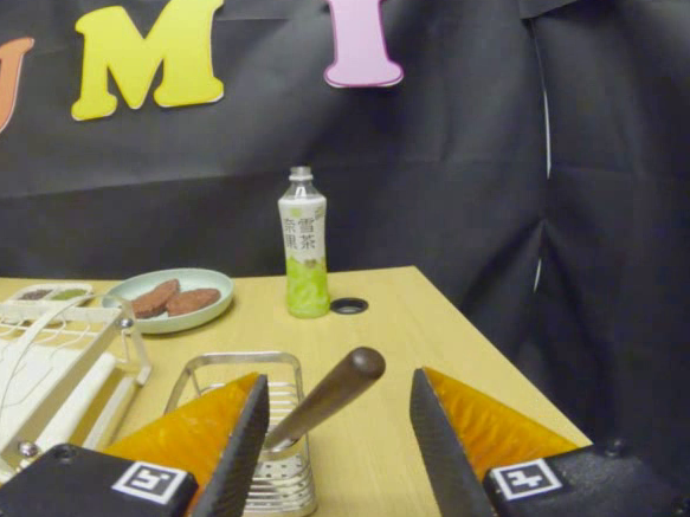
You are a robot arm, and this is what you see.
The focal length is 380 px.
**Question:** Is the spot at pixel 527,227 nearer the camera than the spot at pixel 611,271 is? (Y/N)
**Answer:** N

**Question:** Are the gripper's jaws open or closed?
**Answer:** They are open.

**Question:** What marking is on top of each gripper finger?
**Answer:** Each finger has a square black-and-white marker on it.

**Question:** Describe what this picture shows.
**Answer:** A gripper with orange and black fingers is over a light wooden table holding a metal basket with a dark-handled utensil, a white rack, a plate with two brown patties and a green and white bottle, in front of a black backdrop with colourful letters.

